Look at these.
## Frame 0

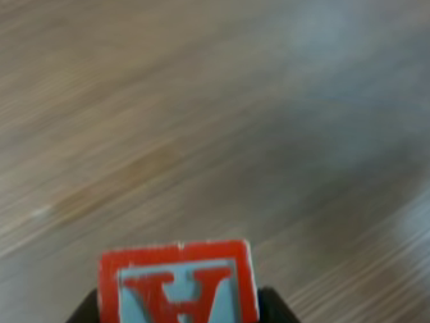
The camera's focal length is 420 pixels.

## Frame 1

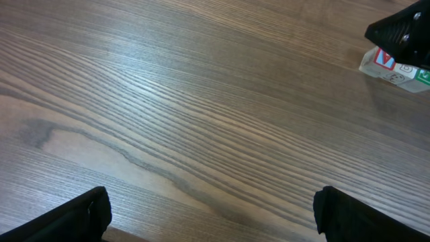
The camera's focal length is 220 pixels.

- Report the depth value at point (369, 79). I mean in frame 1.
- The depth is 33.0 centimeters.
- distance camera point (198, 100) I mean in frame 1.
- Its depth is about 32.6 centimeters.
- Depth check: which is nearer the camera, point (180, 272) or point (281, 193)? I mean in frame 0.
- Looks like point (180, 272).
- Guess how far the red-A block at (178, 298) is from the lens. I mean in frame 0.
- 7.7 centimeters from the camera.
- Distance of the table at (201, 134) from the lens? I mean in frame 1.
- It's 32.1 centimeters away.
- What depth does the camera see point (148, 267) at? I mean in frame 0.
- 7.7 centimeters or so.
